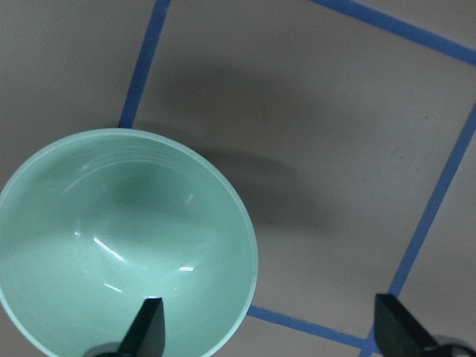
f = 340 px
- In your own frame, how far and which ways do you need to move to touch the green bowl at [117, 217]? In cm, please.
- 9.6 centimetres to the left, 2.3 centimetres up and 7.6 centimetres forward
